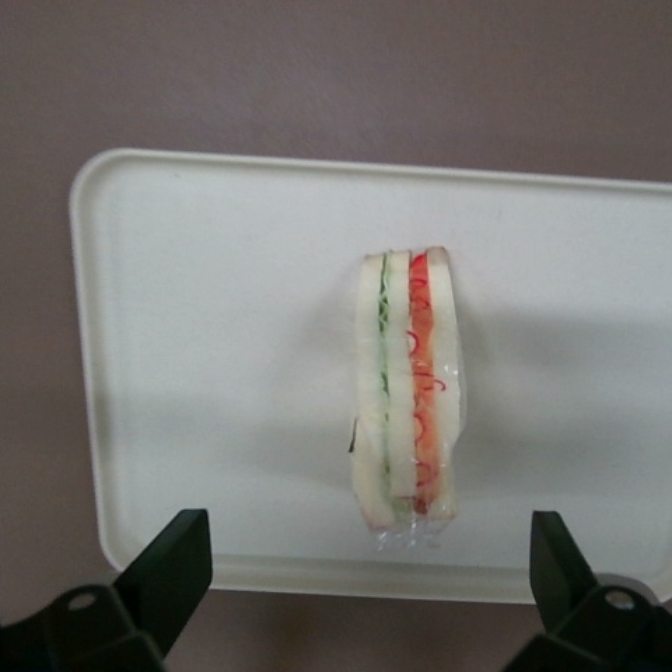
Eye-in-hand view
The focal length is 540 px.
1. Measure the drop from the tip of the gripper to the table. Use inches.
6.4 inches
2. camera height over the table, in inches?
12.2 inches
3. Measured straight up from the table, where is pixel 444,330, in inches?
1.9 inches
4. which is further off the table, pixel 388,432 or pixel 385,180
Pixel 388,432
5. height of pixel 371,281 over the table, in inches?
1.1 inches
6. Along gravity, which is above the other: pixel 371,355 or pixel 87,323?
Pixel 371,355
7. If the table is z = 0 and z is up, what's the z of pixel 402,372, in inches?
2.5 inches
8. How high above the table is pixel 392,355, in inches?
2.3 inches
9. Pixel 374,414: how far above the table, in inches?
2.9 inches
